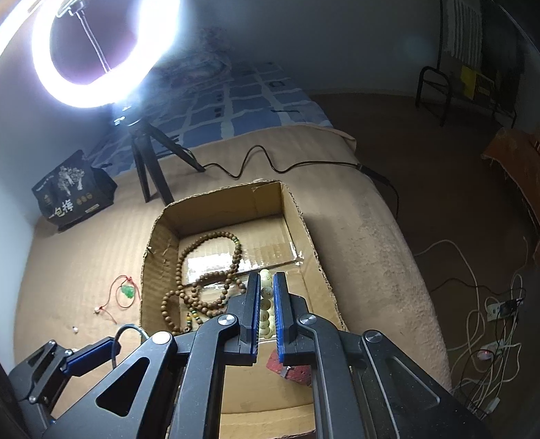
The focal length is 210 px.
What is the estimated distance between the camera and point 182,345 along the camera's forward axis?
67mm

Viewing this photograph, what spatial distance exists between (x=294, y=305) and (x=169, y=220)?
22.4cm

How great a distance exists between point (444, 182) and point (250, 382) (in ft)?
3.426

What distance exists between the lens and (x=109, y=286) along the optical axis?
25.9cm

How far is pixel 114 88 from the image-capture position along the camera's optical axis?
175 mm

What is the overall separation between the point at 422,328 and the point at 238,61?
1.583 metres

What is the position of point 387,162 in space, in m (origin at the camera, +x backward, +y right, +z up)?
(-0.830, 0.536, 0.262)

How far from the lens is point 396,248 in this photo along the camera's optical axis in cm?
24.6

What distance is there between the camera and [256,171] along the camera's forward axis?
366mm

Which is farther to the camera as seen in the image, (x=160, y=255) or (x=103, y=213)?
(x=103, y=213)

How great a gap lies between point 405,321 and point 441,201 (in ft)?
2.468

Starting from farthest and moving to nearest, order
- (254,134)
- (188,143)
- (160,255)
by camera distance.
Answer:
(188,143) → (254,134) → (160,255)

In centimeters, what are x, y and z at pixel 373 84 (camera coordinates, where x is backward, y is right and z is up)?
(-129.7, 83.5, 109.1)

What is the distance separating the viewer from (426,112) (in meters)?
1.133

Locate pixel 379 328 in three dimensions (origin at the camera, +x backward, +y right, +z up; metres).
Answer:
(-0.187, 0.122, -0.119)

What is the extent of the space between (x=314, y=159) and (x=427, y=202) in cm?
61.9

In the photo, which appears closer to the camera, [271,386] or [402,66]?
[271,386]

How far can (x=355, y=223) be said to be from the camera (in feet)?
0.904

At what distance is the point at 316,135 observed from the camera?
1.376 ft

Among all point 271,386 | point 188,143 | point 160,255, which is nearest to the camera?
point 271,386

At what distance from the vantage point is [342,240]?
0.858ft

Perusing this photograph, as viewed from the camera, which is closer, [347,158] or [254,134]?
[347,158]

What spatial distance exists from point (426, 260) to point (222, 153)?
65.9 cm
